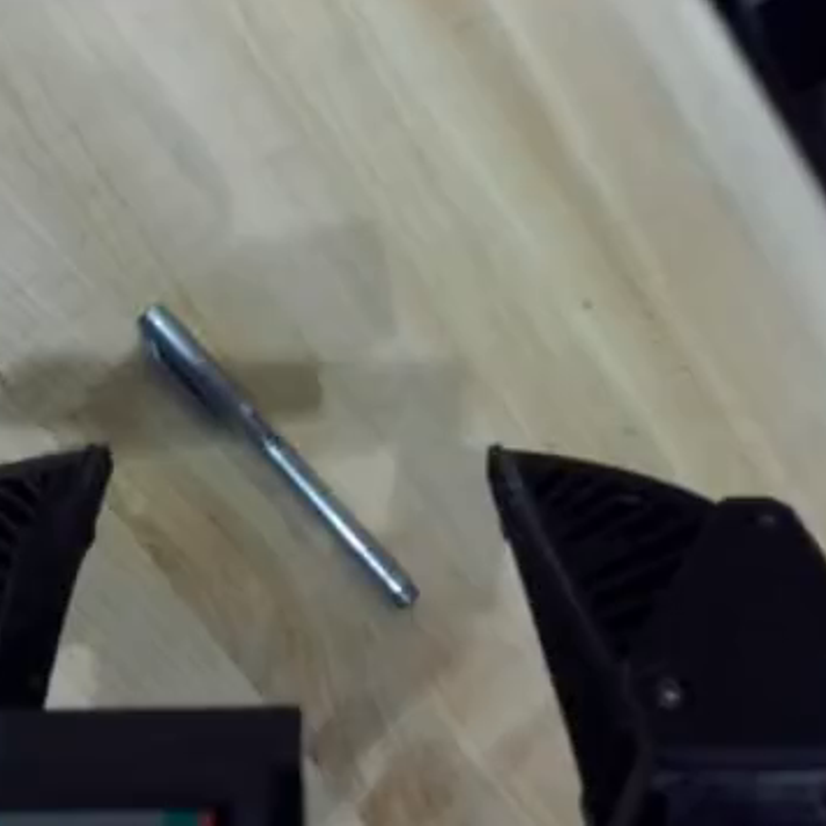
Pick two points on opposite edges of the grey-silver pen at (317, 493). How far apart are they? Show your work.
Real span ≈ 14.2 cm
Opposite edges: (142, 314), (416, 594)
Span in pixels = sqrt((416 - 142)^2 + (594 - 314)^2) = 392 px
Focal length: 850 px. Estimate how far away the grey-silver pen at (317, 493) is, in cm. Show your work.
Distance = focal length * real span / span in pixels = 850 * 14.2 / 392 = 30.8 cm
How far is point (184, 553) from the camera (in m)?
0.30
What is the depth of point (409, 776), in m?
0.32
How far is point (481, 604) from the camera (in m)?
0.33
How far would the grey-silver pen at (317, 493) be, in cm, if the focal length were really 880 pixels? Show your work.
Distance = focal length * real span / span in pixels = 880 * 14.2 / 392 = 31.9 cm
